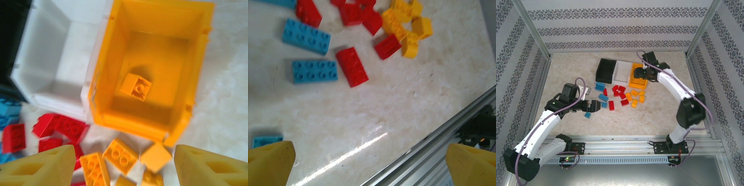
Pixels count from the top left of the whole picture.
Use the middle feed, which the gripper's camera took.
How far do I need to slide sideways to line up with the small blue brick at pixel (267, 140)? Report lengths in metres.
Roughly 0.129 metres left for the small blue brick at pixel (267, 140).
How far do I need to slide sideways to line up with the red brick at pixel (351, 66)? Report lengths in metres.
Roughly 0.031 metres left for the red brick at pixel (351, 66).
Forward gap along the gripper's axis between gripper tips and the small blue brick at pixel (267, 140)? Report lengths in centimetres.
7.4 centimetres in the pointing direction.
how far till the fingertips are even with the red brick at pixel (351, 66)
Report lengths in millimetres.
180 millimetres or so.
